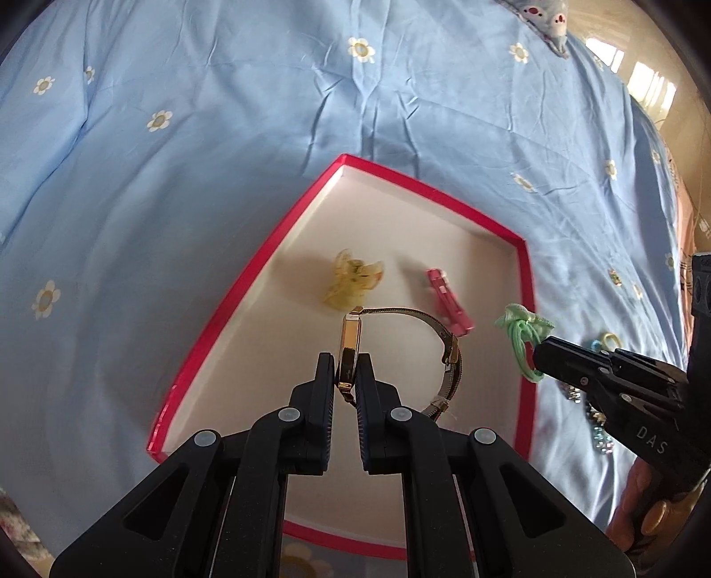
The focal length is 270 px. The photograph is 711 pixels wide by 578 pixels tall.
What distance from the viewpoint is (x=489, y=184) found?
30.6 cm

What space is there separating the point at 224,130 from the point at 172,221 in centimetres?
17.8

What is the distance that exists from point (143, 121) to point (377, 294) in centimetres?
45.2

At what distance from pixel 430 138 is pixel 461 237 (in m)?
0.20

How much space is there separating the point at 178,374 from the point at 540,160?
57.4 centimetres

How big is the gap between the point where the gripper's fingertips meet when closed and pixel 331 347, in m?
0.04

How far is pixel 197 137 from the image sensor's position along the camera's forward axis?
0.946 feet

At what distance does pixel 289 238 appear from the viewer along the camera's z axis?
7.87 inches

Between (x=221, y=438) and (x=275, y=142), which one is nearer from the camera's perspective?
(x=221, y=438)

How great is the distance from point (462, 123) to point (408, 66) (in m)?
0.13

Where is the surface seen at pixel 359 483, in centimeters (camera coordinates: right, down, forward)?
(0.9, 11.0, 13.0)

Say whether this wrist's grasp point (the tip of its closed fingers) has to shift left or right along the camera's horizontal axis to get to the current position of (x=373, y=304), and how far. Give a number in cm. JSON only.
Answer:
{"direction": "right", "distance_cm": 2.2}

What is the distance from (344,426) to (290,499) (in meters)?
0.06

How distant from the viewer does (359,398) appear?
9.0 cm

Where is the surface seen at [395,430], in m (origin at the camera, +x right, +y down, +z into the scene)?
(0.016, 0.041, 0.074)

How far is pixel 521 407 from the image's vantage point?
0.509 ft

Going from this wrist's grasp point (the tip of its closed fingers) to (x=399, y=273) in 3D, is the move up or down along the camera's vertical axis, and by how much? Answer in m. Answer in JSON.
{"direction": "up", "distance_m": 0.050}

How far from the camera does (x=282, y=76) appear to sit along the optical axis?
299 millimetres

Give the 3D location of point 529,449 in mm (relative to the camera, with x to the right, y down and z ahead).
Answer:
(122, 102, 126)

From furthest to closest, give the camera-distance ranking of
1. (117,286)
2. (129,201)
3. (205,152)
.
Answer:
(205,152)
(129,201)
(117,286)

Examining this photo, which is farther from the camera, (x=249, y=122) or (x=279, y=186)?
(x=249, y=122)

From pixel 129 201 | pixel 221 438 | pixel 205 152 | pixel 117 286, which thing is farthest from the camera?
pixel 205 152

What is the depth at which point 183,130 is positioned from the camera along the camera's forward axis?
0.29 metres

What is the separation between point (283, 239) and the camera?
0.19 meters

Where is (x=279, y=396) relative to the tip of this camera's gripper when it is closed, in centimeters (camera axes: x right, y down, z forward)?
(-3.7, 2.6, 1.9)

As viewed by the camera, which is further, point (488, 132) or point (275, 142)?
point (488, 132)

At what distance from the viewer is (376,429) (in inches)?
2.96
